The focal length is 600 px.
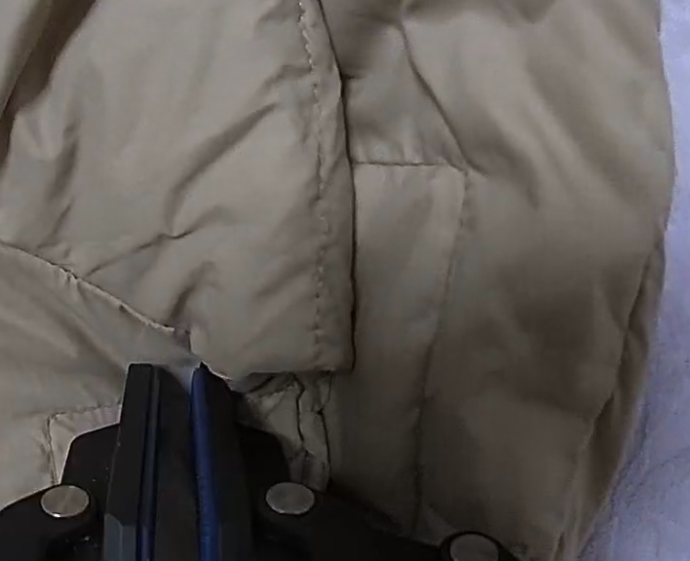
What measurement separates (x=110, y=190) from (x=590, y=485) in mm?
109

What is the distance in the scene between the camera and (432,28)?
9.8 centimetres

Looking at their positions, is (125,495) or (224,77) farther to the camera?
(224,77)

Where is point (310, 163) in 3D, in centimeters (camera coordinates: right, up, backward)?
(-0.5, 1.9, -10.0)

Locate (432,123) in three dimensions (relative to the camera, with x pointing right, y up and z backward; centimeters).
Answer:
(1.6, 2.6, -10.2)

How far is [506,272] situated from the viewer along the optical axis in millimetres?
98

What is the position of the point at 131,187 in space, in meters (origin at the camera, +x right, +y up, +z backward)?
(-0.039, 0.017, -0.104)

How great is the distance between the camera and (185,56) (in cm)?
10.0

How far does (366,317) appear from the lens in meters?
0.108

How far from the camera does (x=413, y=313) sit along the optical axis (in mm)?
105

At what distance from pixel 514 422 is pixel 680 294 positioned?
66 mm

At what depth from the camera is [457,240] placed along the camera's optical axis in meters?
0.101

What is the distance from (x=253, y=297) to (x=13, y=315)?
0.056 m

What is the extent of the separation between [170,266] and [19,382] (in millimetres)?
47

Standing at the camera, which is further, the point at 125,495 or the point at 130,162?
the point at 130,162

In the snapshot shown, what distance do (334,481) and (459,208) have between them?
5.6 centimetres

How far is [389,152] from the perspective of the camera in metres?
0.105

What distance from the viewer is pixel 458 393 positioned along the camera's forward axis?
0.105 metres

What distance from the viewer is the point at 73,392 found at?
0.117 m

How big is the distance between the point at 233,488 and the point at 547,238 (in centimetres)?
6.2
